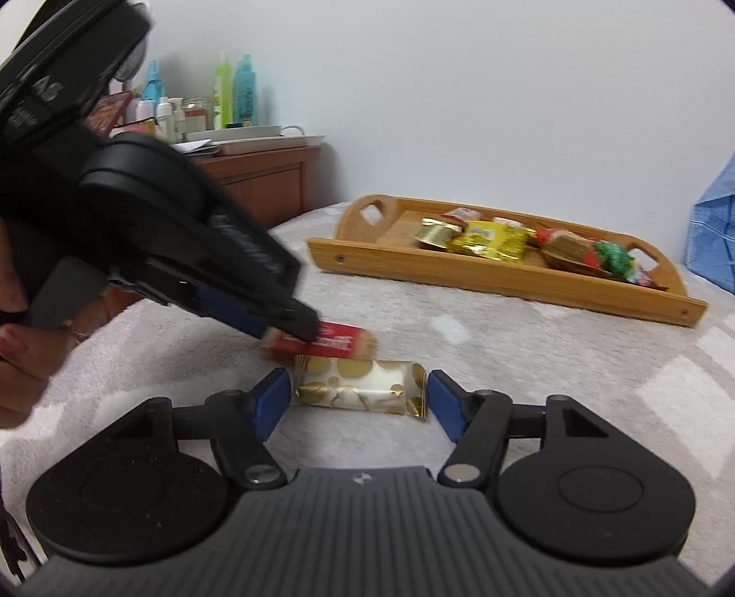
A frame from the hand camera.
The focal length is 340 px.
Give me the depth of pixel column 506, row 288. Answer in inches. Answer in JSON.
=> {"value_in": 10.0}
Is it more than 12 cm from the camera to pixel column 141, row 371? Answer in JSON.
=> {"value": true}
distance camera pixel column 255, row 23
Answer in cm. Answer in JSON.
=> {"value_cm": 60.3}
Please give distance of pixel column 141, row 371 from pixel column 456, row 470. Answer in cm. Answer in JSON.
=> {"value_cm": 20.8}
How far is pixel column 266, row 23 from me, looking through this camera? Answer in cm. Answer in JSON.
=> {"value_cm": 59.6}
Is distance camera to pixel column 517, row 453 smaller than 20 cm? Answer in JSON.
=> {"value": true}
